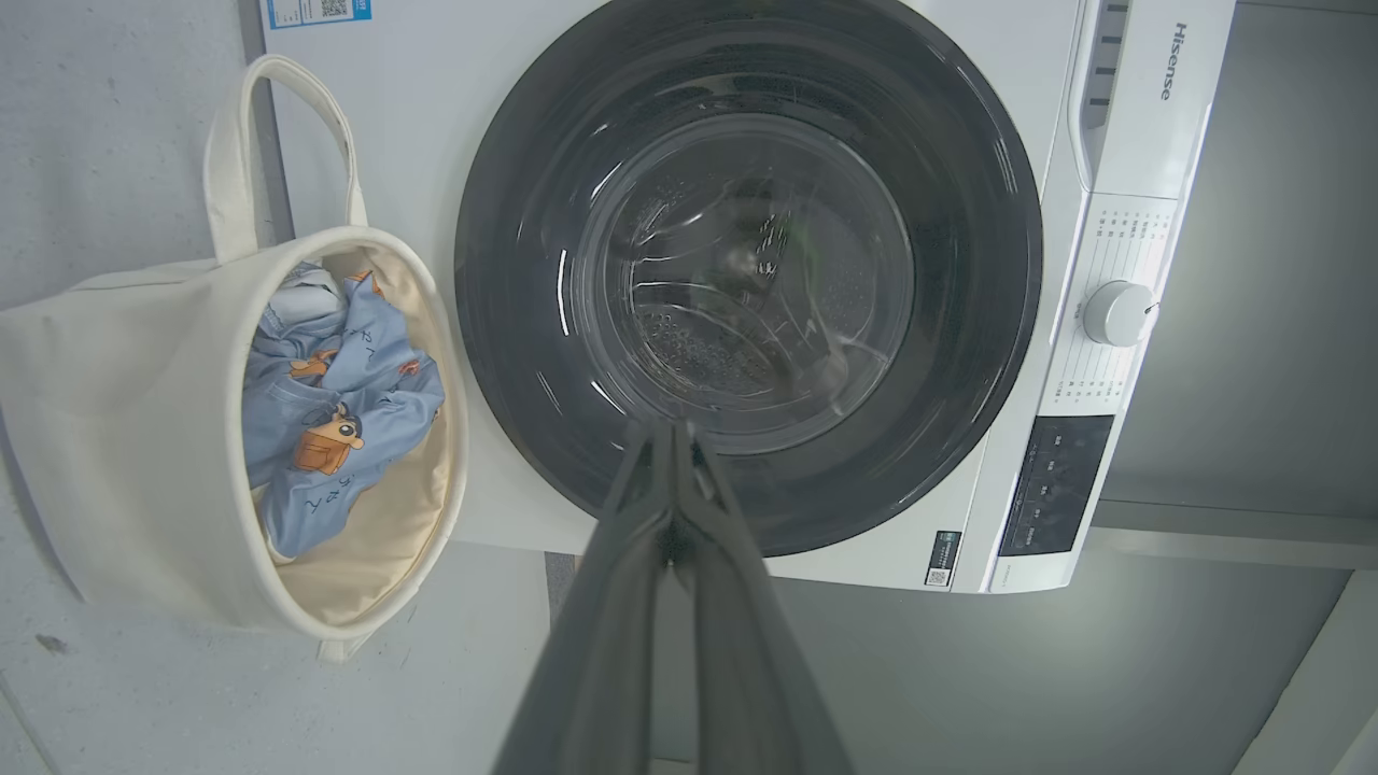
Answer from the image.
Vertical direction in the photo, the handle to the round white dial: down.
If the handle were picked up and set down at the washing machine seen at [791, 222], it would have traveled across the image to the right.
The horizontal direction the round white dial must move in the image to reach the washing machine seen at [791, 222] is left.
toward the washing machine seen at [791, 222], the camera-relative depth direction for the handle: farther
